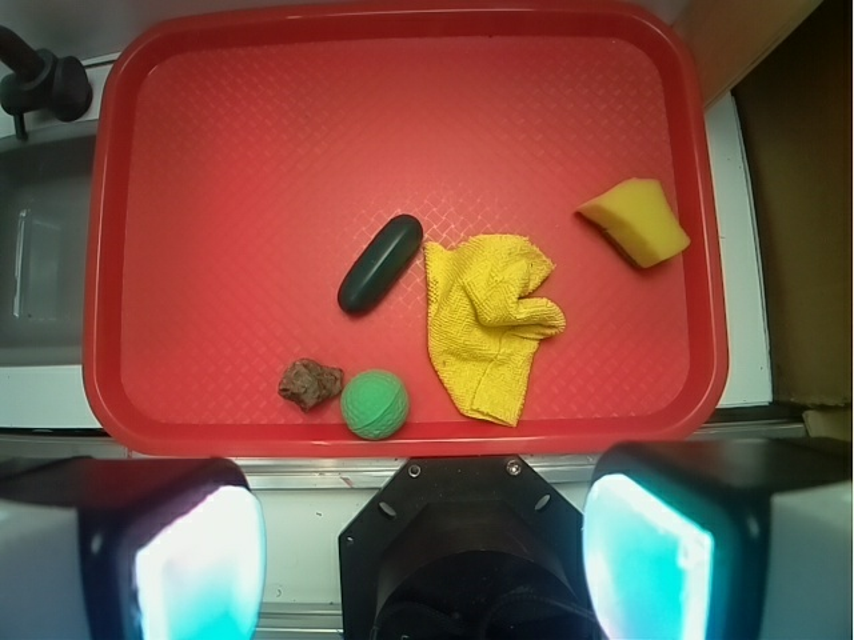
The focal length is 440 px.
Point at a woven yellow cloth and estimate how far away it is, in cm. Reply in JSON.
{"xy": [487, 330], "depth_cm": 26.8}
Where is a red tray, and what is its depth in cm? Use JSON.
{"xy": [264, 136], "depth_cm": 29.6}
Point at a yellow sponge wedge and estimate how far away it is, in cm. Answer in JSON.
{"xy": [633, 212], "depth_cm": 25.7}
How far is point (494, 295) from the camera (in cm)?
24.8
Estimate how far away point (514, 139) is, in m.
0.293
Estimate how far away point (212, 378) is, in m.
0.284
